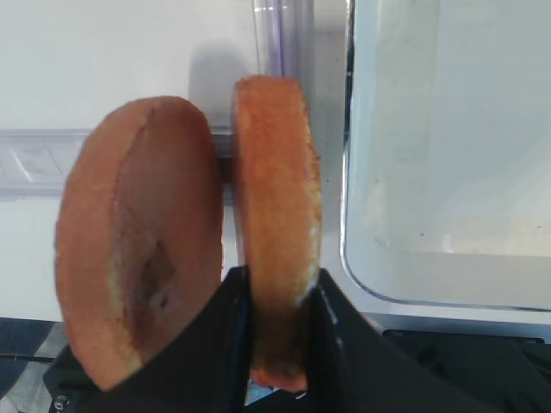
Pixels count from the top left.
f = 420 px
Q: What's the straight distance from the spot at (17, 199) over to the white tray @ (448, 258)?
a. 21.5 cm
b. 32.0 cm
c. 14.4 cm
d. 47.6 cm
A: a.
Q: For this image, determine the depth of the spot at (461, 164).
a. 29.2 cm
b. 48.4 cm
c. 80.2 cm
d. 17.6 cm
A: d.
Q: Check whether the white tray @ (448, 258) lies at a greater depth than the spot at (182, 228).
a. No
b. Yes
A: b.
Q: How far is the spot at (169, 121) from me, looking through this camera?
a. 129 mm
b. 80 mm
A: a.
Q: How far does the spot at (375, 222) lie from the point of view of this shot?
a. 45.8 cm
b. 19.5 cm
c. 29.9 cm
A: b.
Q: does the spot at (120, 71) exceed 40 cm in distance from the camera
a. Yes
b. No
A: b.
